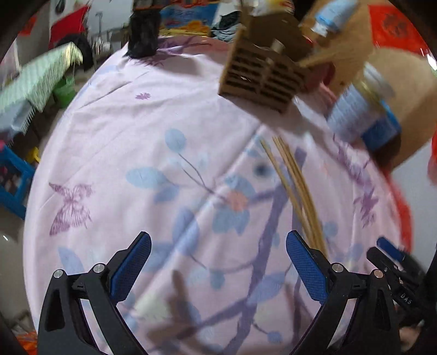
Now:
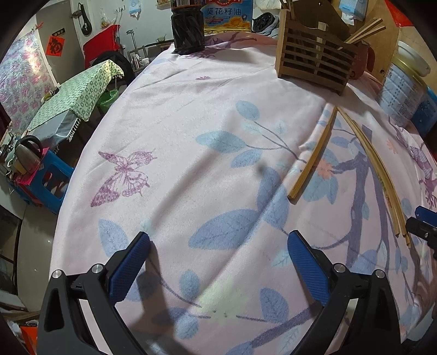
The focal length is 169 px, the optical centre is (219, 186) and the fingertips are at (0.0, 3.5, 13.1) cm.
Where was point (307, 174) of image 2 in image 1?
[219, 209]
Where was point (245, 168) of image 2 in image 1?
[164, 206]
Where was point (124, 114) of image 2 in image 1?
[68, 140]
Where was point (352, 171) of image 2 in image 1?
[268, 202]
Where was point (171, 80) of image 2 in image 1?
[113, 98]
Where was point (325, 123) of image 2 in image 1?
[252, 151]
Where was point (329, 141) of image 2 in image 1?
[251, 171]
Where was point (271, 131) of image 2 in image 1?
[192, 165]
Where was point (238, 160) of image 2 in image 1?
[159, 197]
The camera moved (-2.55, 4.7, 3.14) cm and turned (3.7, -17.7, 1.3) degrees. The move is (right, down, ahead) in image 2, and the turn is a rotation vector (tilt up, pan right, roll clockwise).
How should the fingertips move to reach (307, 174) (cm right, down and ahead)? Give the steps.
Match in image 1: (219, 209)
Lens distortion: large, but it has little effect on this depth
With the camera's turn undone = (219, 209) rotated by (-3.7, 17.7, -1.3) degrees = (274, 221)
Disparity in y = 221 − 174 = 47 px
Pixels from centre = 221 − 186 = 35 px
Depth = (focal length × move down − pixels from centre × move ahead) / disparity = (169 × 4.7 − 35 × 3.14) / 47 = (794.3 − 109.9) / 47 = 684.4 / 47 = 14.6 cm
Right of the camera ≈ 8.4 cm
Down from the camera ≈ -1.1 cm
From the fingertips = (right, down, depth) − fingertips = (8.4, -1.1, 14.6) − (0.0, 3.5, 13.1) = (8.4, -4.6, 1.5) cm
Between the fingers? no
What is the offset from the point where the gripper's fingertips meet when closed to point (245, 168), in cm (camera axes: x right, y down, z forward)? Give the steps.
Match in image 1: (164, 206)
Lens distortion: small
With the camera's turn undone = (164, 206) rotated by (-3.7, 17.7, -1.3) degrees = (218, 217)
Disparity in y = 217 − 168 = 49 px
Pixels from centre = 217 − 186 = 31 px
Depth = (focal length × move down − pixels from centre × move ahead) / disparity = (169 × 4.7 − 31 × 3.14) / 49 = (794.3 − 97.34) / 49 = 696.96 / 49 = 14.2 cm
Right of the camera = (x − centre x) × depth / focal length = (245 − 219) × 14.2 / 169 = 2.2 cm
Down from the camera = (y − centre y) × depth / focal length = (168 − 186) × 14.2 / 169 = -1.5 cm
From the fingertips = (right, down, depth) − fingertips = (2.2, -1.5, 14.2) − (0.0, 3.5, 13.1) = (2.2, -5.0, 1.1) cm
Between the fingers? no
